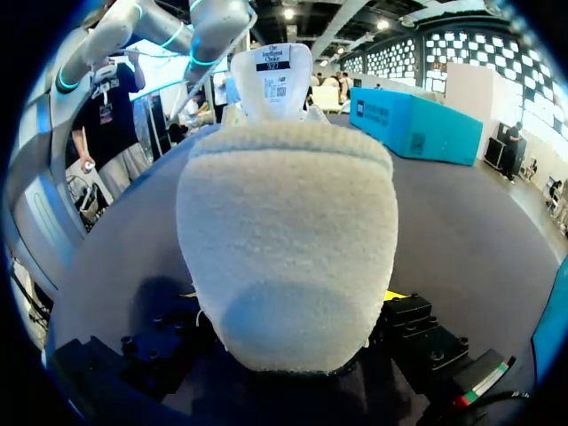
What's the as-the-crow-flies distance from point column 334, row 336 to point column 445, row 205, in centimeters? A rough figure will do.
26
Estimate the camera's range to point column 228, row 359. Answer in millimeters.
87
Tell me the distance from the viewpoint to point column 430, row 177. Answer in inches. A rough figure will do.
11
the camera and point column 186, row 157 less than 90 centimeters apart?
yes
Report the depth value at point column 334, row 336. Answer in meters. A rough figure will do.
0.05
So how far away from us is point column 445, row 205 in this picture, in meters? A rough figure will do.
0.21
